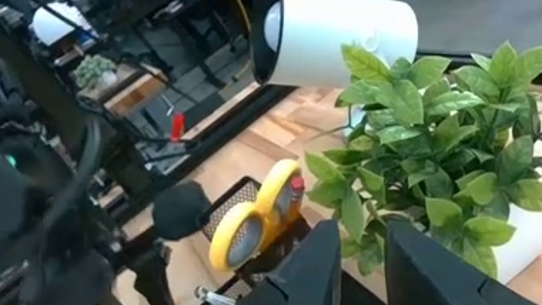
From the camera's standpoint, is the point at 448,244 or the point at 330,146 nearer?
the point at 448,244

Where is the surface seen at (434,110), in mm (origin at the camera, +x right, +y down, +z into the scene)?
(73, -19, 202)

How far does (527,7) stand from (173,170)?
244.1cm

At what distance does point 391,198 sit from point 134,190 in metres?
0.562

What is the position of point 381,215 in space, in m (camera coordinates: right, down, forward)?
(0.058, 0.033, 0.237)

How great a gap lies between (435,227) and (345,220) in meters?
0.049

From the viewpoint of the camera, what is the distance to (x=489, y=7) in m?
2.672

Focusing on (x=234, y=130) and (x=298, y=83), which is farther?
(x=234, y=130)

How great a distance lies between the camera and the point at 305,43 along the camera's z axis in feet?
1.393

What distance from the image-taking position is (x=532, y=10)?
236.8 cm

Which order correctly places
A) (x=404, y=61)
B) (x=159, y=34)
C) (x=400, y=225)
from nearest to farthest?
1. (x=400, y=225)
2. (x=404, y=61)
3. (x=159, y=34)

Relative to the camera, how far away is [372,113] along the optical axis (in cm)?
27.7

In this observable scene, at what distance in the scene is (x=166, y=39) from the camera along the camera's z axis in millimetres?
4352

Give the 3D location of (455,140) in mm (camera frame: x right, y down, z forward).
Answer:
(87, -6, 211)

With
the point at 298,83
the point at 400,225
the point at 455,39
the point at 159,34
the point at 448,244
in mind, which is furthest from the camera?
the point at 159,34

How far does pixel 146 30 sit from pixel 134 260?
427.5 cm

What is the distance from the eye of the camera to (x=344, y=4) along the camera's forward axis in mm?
438

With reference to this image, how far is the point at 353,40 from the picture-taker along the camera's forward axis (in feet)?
1.433

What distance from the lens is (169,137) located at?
2.577 feet

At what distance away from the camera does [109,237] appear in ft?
1.175

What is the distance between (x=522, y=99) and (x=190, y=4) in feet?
13.442

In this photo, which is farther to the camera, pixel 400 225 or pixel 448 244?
pixel 448 244

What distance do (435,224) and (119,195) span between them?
2.149 feet
